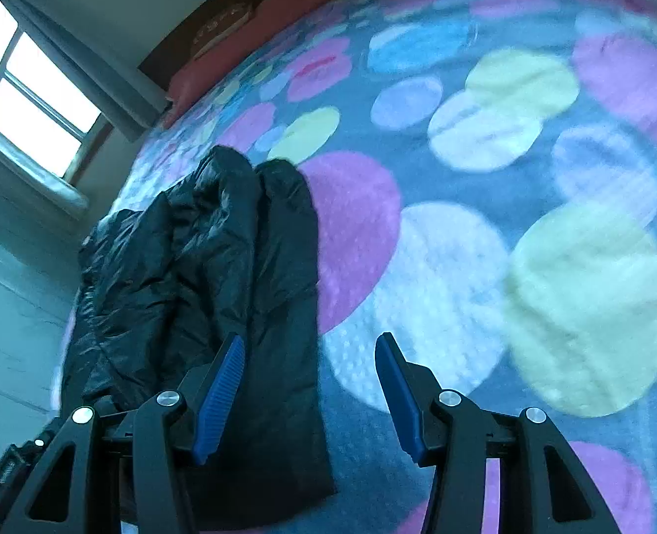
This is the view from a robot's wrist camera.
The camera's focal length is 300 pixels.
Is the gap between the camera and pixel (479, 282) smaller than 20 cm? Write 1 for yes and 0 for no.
1

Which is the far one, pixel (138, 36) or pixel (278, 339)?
Pixel (138, 36)

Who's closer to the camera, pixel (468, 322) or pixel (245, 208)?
Pixel (468, 322)

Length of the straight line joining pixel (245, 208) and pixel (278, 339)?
8.9 cm

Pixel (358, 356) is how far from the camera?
16.7 cm

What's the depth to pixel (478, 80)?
20.3 cm

